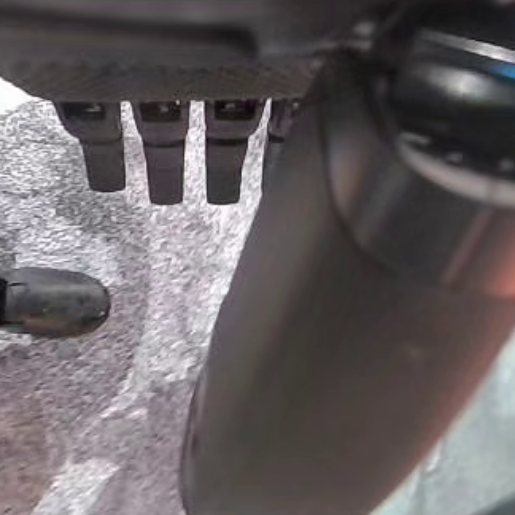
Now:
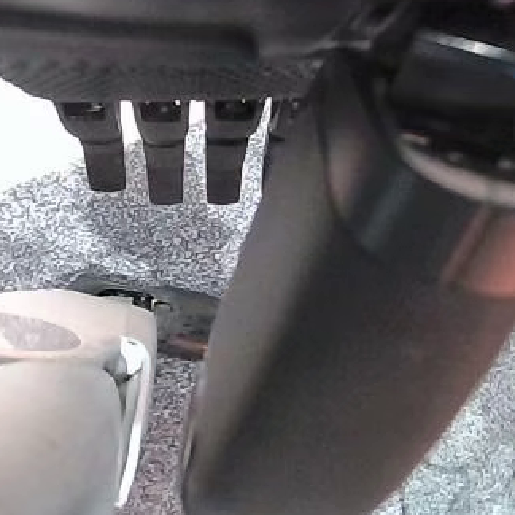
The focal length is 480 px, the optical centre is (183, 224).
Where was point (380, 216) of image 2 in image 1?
on the gripper
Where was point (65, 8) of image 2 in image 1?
on the gripper
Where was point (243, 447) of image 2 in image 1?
on the gripper
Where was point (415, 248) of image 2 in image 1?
on the gripper
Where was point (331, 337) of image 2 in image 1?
on the gripper
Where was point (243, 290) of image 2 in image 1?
on the gripper
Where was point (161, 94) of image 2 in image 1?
on the gripper
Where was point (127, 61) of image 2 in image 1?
on the gripper
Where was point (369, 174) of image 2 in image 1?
on the gripper
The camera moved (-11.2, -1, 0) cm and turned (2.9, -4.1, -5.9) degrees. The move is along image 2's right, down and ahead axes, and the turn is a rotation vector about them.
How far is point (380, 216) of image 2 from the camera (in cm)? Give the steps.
In image 1: it moves with the camera, so can't triangulate
Depth by eye ≈ 5.3 cm
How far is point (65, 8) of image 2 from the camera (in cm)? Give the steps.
In image 1: it moves with the camera, so can't triangulate
Depth by eye ≈ 5.5 cm
